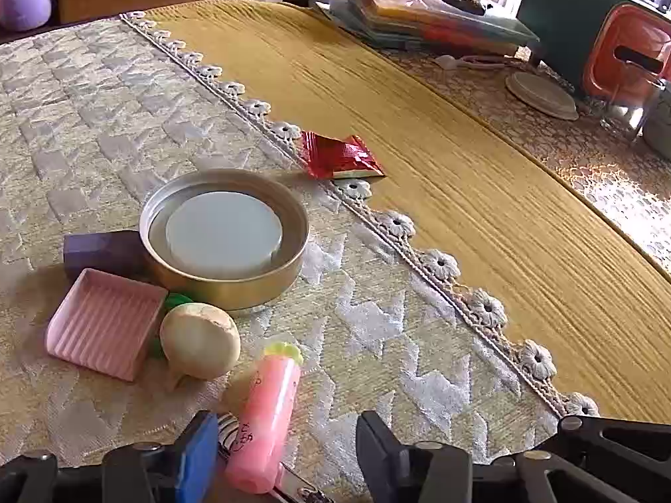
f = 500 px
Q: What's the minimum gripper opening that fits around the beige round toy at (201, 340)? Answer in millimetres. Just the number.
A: 30
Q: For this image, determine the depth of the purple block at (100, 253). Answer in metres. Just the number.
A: 0.209
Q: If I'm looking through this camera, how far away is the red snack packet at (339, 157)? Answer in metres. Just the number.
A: 0.273
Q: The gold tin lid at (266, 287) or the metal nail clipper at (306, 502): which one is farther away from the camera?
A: gold tin lid
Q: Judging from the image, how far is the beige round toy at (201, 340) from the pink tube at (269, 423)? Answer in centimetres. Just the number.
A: 4.1
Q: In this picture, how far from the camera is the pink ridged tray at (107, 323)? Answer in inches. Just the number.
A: 7.8
